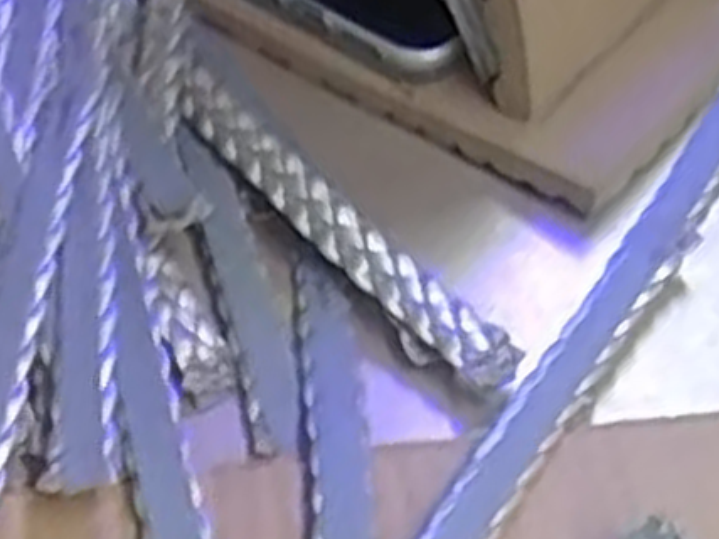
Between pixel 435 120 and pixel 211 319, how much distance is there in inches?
3.21

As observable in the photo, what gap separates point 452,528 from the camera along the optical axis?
25.8 centimetres

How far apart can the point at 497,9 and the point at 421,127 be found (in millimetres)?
40

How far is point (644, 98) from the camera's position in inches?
13.48

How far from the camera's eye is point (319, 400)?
0.283 meters

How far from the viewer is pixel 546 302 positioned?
0.314 metres

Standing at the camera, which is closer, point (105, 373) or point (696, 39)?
point (105, 373)

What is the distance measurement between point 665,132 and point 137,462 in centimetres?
16.0

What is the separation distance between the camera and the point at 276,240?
319 millimetres

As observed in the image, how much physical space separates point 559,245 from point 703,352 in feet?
0.146

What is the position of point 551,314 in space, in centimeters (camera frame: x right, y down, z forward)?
(4.4, 1.0, 31.1)

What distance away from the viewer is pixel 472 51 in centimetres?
33.8

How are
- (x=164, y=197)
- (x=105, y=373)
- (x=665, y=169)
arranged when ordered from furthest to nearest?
(x=665, y=169) → (x=164, y=197) → (x=105, y=373)

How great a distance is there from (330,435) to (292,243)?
58 mm

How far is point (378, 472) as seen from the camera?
27.4 centimetres

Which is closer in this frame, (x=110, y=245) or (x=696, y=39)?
(x=110, y=245)

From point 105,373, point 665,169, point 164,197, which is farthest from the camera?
point 665,169

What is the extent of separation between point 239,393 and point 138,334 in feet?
0.088

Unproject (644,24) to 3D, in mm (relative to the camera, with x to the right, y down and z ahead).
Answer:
(72, -62, 347)

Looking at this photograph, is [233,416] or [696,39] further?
[696,39]

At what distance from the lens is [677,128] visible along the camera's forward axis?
342 mm

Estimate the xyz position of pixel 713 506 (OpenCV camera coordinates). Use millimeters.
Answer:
(71, 47, 269)

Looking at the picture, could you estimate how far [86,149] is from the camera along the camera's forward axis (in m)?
0.304
